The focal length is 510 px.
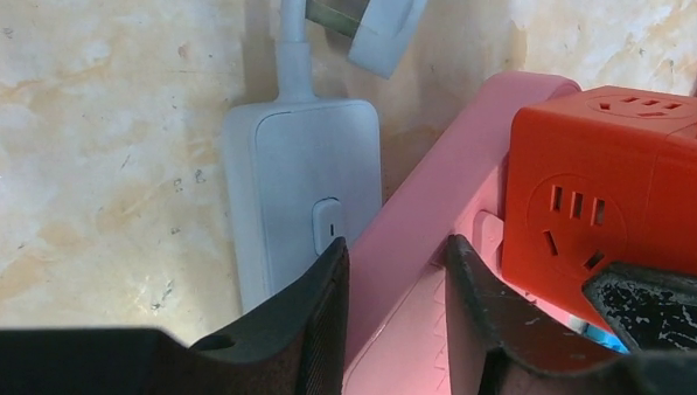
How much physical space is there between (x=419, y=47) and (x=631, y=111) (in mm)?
83

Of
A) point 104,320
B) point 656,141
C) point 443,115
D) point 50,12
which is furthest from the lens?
point 443,115

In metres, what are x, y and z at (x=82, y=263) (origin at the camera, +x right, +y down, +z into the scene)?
(-0.079, 0.020, 0.160)

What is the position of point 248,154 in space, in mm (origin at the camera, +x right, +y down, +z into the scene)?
(-28, -12, 144)

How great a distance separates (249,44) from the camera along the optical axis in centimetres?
16.2

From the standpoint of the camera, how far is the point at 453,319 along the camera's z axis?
11.2 cm

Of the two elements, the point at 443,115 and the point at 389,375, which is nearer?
the point at 389,375

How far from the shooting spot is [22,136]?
144mm

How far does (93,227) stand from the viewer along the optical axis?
6.22 inches

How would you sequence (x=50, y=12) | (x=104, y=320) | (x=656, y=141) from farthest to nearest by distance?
1. (x=104, y=320)
2. (x=50, y=12)
3. (x=656, y=141)

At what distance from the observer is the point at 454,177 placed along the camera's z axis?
15.1 cm

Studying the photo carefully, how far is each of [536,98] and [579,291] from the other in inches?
2.38

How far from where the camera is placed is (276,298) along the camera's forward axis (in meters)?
0.099

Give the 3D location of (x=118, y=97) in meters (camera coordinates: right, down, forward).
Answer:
(-0.066, -0.029, 0.151)

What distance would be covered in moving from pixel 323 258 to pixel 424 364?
0.051 m

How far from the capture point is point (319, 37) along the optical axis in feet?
0.561

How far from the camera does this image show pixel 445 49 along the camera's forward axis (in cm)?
19.4

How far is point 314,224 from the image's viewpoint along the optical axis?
15.8 cm

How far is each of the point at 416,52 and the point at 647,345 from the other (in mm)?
125

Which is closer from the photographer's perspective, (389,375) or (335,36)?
(389,375)

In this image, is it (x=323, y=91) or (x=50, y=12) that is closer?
(x=50, y=12)

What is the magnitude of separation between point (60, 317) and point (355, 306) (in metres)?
0.091

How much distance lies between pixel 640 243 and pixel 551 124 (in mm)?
39
